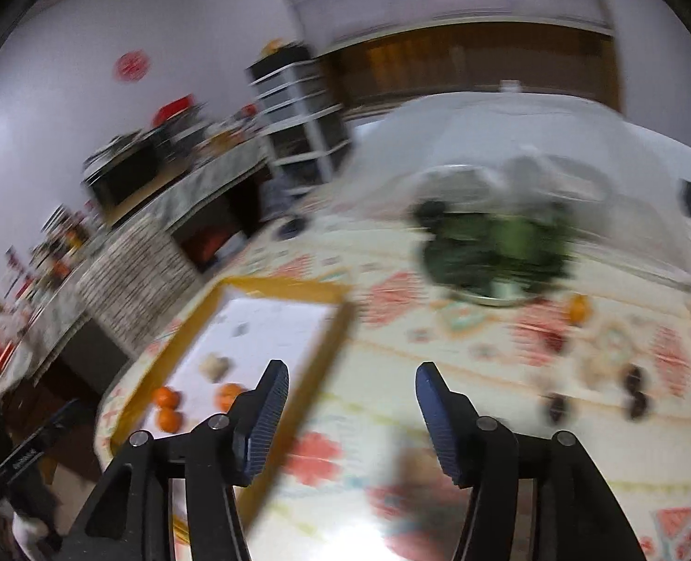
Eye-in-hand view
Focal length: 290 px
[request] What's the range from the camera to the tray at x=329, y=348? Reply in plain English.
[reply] From where the picture was taken, the tray at x=329, y=348 is about 28.8 centimeters away.
